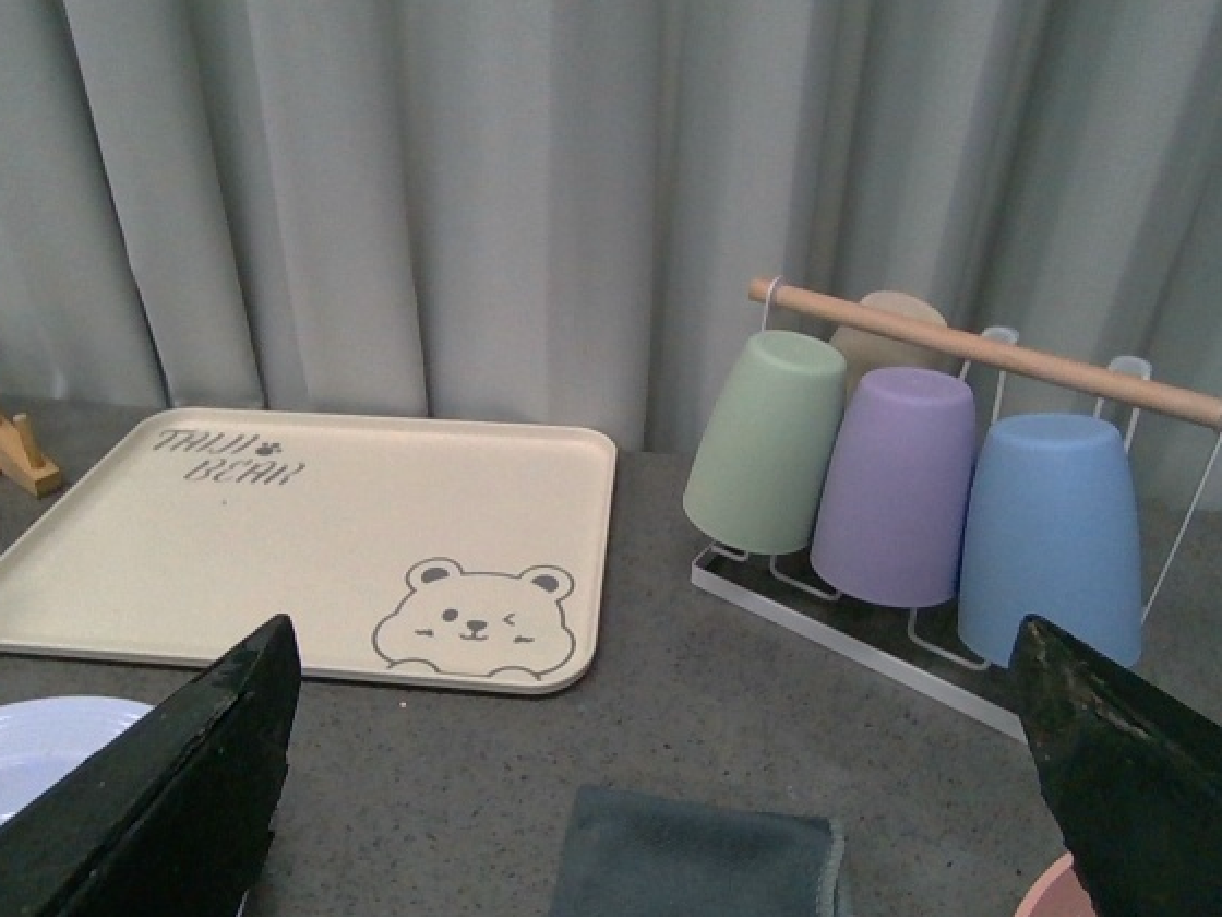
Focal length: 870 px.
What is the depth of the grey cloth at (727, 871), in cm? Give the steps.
Real size: about 11.9 cm
Edge pixels: (559, 871), (845, 871)
Apparent size = 845 - 559 = 286 px
Depth = focal length * real size / apparent size = 870 * 11.9 / 286 = 36.2 cm
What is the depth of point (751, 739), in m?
0.440
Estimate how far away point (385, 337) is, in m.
0.675
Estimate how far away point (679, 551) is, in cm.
57.8
